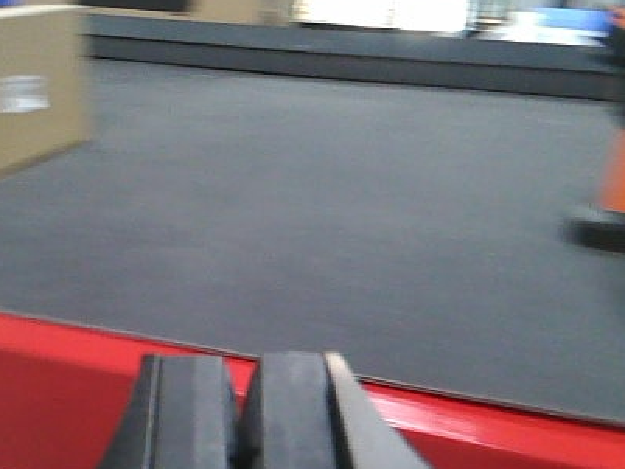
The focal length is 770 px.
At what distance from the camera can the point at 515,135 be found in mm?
928

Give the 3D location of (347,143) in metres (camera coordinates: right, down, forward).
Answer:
(0.039, -0.102, 0.863)

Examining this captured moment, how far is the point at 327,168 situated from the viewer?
0.783 metres

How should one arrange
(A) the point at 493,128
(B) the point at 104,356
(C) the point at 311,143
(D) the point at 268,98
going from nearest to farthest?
(B) the point at 104,356 < (C) the point at 311,143 < (A) the point at 493,128 < (D) the point at 268,98

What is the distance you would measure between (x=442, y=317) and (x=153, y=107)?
582 millimetres

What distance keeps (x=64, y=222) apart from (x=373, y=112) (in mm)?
498

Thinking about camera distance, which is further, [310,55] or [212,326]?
[310,55]

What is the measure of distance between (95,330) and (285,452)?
37.3cm

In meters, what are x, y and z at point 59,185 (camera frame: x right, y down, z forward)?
(-0.229, -0.044, 0.681)

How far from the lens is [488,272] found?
0.563m

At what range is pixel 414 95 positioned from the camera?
1088 millimetres

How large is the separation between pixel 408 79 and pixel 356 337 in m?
0.770

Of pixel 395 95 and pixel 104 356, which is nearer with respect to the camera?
pixel 104 356

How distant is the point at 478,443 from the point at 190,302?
0.192m

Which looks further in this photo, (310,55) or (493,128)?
(310,55)

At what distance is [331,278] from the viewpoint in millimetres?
532

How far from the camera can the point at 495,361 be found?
444mm

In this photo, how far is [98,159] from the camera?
761mm

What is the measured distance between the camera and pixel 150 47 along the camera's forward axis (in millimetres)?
1276

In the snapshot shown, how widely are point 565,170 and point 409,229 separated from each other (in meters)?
0.275

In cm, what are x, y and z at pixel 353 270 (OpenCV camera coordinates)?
(2.9, 2.6, 54.7)

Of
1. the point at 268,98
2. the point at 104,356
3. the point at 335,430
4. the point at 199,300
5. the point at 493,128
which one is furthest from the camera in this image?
the point at 268,98

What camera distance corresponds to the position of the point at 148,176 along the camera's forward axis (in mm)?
720
